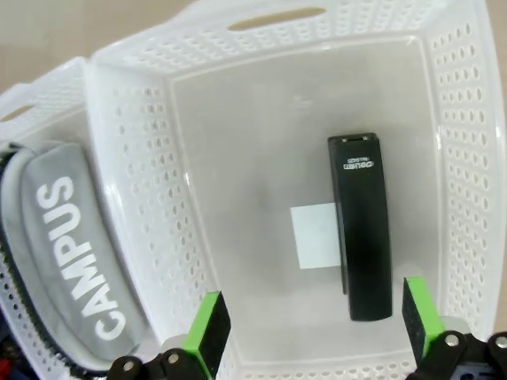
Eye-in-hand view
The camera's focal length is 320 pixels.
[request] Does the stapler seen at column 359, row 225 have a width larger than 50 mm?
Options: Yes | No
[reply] No
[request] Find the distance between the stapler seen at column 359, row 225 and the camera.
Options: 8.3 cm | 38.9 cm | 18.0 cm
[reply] 18.0 cm
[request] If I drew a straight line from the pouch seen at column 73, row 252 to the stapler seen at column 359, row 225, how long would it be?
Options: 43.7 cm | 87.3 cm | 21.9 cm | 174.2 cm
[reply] 21.9 cm
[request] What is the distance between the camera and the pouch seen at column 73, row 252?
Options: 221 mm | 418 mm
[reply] 221 mm
